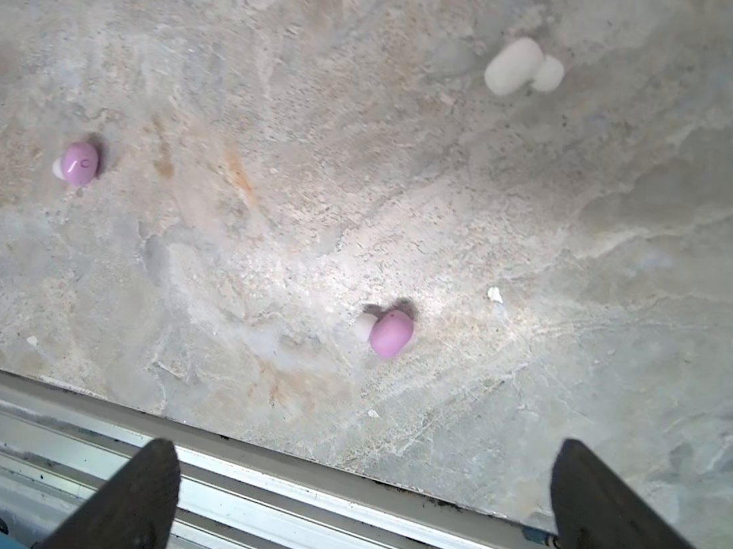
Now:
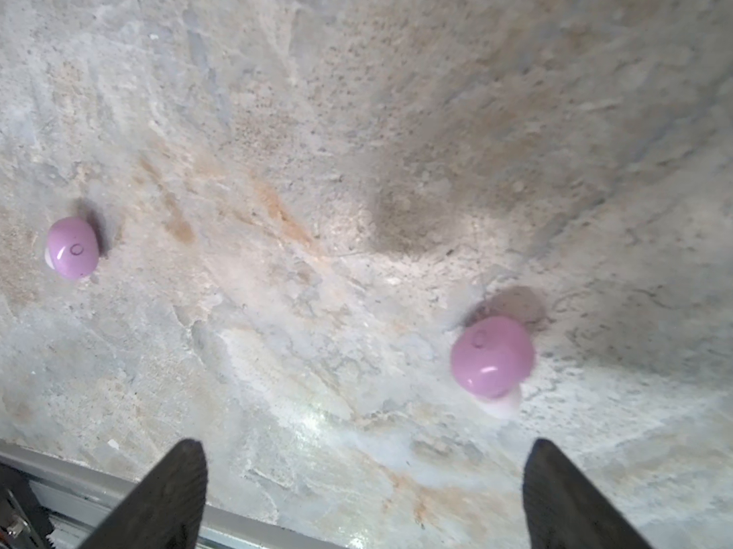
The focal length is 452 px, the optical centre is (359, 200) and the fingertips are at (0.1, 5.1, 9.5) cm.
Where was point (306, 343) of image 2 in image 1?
[228, 258]
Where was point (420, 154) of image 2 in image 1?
[323, 151]
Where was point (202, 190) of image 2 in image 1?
[190, 145]
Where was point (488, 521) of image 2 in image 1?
[316, 398]
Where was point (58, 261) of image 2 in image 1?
[68, 169]
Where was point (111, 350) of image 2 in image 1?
[69, 252]
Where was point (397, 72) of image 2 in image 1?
[320, 106]
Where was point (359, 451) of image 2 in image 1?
[243, 343]
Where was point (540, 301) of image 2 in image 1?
[368, 243]
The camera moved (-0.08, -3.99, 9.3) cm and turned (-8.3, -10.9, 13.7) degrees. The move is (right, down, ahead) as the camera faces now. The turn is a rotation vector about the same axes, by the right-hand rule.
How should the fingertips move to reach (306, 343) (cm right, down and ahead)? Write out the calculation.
Same point in image 1: (228, 258)
Lens distortion: small
With the camera's turn undone = (228, 258) rotated by (8.3, 10.9, -13.7) degrees = (327, 210)
Parallax in y = 210 - 343 = -133 px
Pixels from centre = 210 - 200 = 10 px
Depth = (focal length · move down - pixels from centre · move ahead) / parallax = (452 · (-3.99) - 10 · 9.3) / (-133) = (-1803.48 - 93) / (-133) = -1896.48 / (-133) = 14.3 cm
Right of the camera ≈ -1.7 cm
Down from the camera ≈ 4.2 cm
Offset = (right, down, depth) - fingertips = (-1.7, 4.2, 14.3) - (0.1, 5.1, 9.5) = (-1.8, -0.9, 4.8) cm
Between the fingers? no
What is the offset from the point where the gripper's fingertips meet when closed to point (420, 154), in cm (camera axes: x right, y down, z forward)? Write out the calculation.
Same point in image 1: (323, 151)
Lens distortion: small
With the camera's turn undone = (323, 151) rotated by (8.3, 10.9, -13.7) degrees = (390, 84)
Parallax in y = 84 - 154 = -70 px
Pixels from centre = 84 - 200 = -116 px
Depth = (focal length · move down - pixels from centre · move ahead) / parallax = (452 · (-3.99) - (-116) · 9.3) / (-70) = (-1803.48 - (-1078.8)) / (-70) = -724.68 / (-70) = 10.4 cm
Right of the camera = (x - centre x) · depth / focal length = (420 - 359) · 10.4 / 452 = 1.4 cm
Down from the camera = (y - centre y) · depth / focal length = (154 - 200) · 10.4 / 452 = -1.1 cm
Offset = (right, down, depth) - fingertips = (1.4, -1.1, 10.4) - (0.1, 5.1, 9.5) = (1.3, -6.2, 0.9) cm
Between the fingers? no
